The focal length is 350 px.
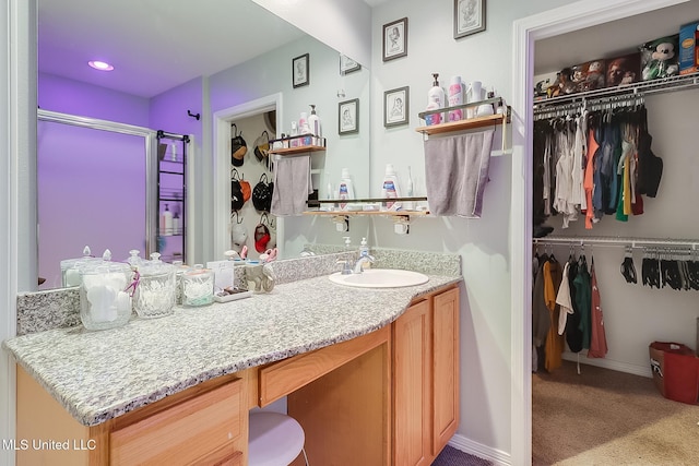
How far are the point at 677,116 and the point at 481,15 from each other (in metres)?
1.87

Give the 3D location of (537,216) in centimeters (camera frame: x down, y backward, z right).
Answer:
(-13, -286, 154)

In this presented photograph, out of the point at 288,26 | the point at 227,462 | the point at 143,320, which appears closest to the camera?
the point at 227,462

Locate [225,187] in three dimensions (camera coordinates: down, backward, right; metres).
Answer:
(-0.20, -1.51, -0.53)

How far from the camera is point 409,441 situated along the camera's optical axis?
1.41 m

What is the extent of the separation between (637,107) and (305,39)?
2.36m

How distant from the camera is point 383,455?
1.31 metres

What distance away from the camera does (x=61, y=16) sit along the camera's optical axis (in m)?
1.03

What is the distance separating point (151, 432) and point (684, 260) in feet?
10.5

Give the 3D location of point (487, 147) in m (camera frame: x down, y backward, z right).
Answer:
(-0.41, -1.68, 0.66)

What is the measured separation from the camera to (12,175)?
927mm

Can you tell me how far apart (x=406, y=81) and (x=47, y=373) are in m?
2.03

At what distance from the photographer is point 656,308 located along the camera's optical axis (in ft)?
8.77

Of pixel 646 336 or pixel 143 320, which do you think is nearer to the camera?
pixel 143 320

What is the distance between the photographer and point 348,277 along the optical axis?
6.13ft

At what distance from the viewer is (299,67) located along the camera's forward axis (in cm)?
182

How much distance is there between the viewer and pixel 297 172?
6.15 feet

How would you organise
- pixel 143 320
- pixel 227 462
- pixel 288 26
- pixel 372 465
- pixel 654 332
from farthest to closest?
pixel 654 332
pixel 288 26
pixel 372 465
pixel 143 320
pixel 227 462

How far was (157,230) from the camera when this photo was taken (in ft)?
4.25

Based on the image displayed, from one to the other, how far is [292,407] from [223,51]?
1598 mm

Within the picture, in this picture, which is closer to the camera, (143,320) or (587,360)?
(143,320)

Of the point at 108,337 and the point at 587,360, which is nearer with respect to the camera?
the point at 108,337

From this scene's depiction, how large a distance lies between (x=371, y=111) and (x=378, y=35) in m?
0.47
